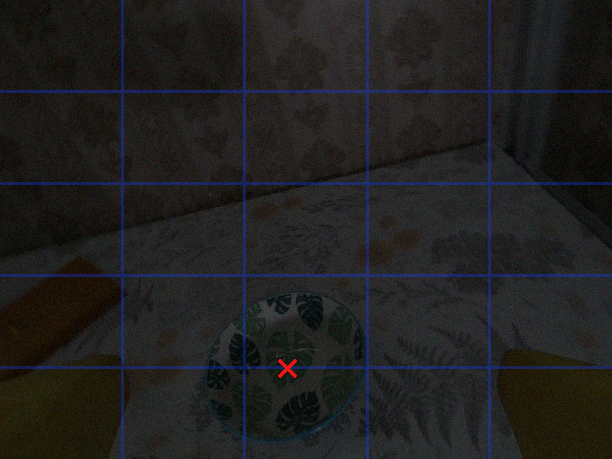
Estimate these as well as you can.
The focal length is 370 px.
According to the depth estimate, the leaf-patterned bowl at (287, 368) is 31.4 cm from the camera.
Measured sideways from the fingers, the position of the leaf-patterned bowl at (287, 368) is 1.8 cm to the left.
